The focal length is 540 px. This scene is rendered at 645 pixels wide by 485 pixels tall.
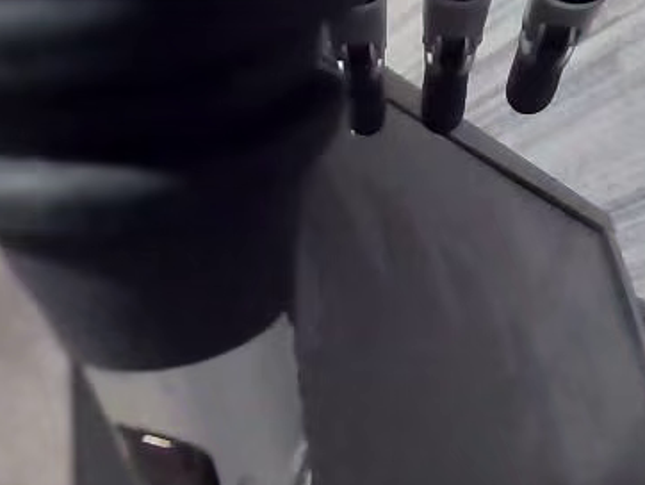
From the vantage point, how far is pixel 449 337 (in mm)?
182

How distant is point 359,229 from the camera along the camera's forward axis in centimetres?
17.3

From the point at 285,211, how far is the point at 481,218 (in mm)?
202

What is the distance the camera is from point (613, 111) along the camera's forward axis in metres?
0.702

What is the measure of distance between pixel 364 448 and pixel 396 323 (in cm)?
4.4

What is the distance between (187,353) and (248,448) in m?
0.022

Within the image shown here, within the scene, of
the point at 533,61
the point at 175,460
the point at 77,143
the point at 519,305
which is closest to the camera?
the point at 77,143

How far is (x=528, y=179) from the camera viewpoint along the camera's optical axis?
319 mm

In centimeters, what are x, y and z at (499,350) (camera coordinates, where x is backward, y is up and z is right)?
(-20.7, -4.2, 7.0)

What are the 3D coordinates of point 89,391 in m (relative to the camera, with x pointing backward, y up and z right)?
(-0.108, -0.029, -0.045)

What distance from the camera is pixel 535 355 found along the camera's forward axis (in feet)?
0.757

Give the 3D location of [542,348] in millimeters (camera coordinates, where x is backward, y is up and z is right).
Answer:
(-238, -48, 100)

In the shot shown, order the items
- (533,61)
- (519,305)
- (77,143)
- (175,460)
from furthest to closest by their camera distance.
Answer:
1. (519,305)
2. (533,61)
3. (175,460)
4. (77,143)

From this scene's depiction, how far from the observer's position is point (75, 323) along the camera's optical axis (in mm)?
64

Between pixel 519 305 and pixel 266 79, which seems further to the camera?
pixel 519 305

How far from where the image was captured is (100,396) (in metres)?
0.071

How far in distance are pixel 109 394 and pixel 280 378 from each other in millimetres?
23

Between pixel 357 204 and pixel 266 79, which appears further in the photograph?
pixel 357 204

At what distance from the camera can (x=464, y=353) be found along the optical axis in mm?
185

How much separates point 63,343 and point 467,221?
19.7 centimetres

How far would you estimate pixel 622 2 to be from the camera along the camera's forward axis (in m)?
0.724

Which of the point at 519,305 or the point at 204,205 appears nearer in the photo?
the point at 204,205
